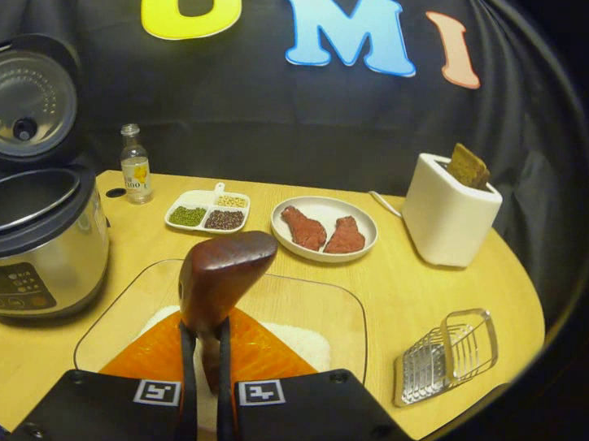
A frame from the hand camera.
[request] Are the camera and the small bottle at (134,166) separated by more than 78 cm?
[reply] No
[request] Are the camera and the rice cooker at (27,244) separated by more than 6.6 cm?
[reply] Yes
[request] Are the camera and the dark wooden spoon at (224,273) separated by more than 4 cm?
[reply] Yes
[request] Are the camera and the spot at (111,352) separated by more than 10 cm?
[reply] Yes
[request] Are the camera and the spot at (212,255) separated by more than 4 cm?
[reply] Yes
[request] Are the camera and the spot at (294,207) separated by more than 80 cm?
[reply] No
